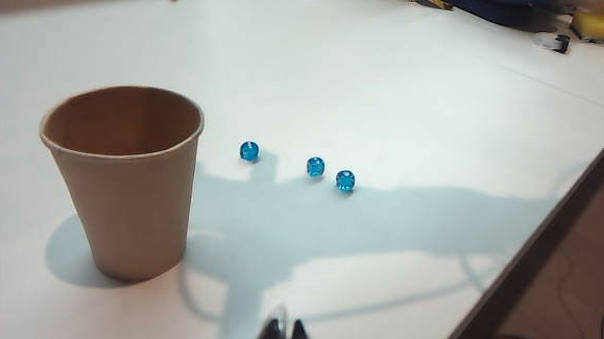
The span of the tan paper cup along its longest direction is 10.8 centimeters.
The distance between the camera and the tan paper cup comes out to 28.3 centimeters.
For the tan paper cup, the width is 6.6 centimeters.
